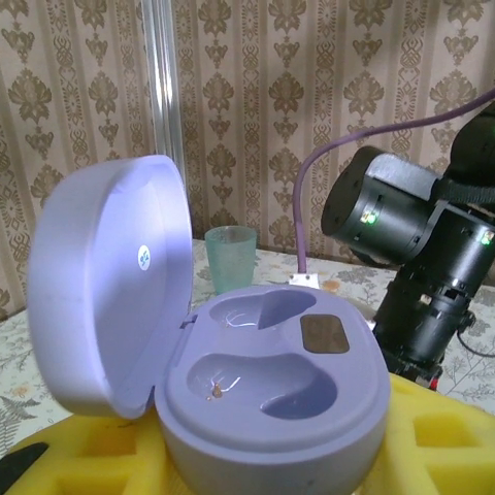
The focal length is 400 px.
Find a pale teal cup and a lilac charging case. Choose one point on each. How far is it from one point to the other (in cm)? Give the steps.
Pale teal cup: at (223, 265), depth ~ 59.2 cm
Lilac charging case: at (267, 382), depth ~ 7.1 cm
Offset in the image plane ~ 6.8 cm
Depth offset = 59.2 - 7.1 = 52.1 cm
Distance = sqrt(offset in the image plane**2 + depth offset**2) = sqrt(6.8**2 + 52.1**2) = 52.5 cm
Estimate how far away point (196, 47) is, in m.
0.77
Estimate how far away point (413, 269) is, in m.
0.29
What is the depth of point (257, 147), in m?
0.79
